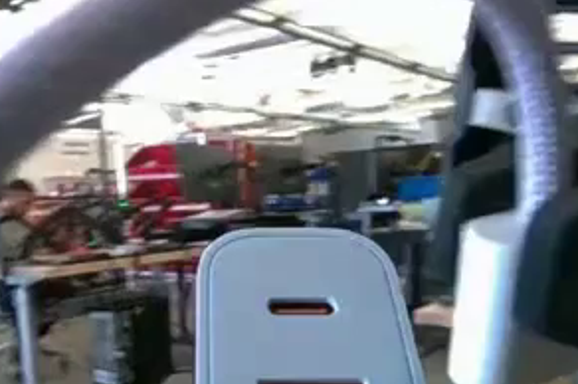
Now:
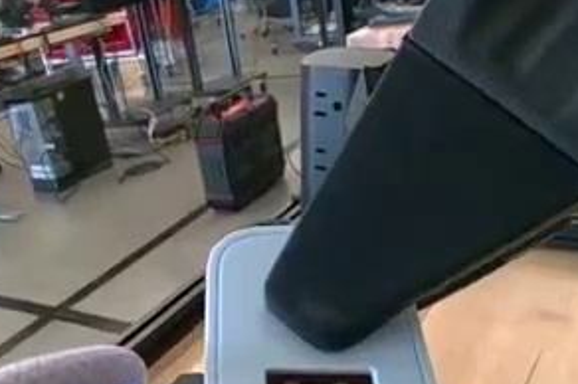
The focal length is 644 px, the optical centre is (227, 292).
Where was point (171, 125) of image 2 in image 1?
hidden
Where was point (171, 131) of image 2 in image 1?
hidden
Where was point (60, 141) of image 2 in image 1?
[128, 351]
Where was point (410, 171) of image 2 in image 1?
moved
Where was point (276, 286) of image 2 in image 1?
moved
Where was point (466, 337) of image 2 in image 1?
out of view
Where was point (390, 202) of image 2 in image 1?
moved
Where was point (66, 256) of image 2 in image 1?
out of view
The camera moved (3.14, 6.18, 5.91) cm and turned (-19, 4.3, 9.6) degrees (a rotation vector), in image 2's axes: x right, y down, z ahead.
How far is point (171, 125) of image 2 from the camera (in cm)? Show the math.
Match in image 1: hidden, so can't triangulate
Estimated depth ≈ 384.1 cm
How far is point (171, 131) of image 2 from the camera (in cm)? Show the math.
Match in image 1: hidden, so can't triangulate
Estimated depth ≈ 387.9 cm
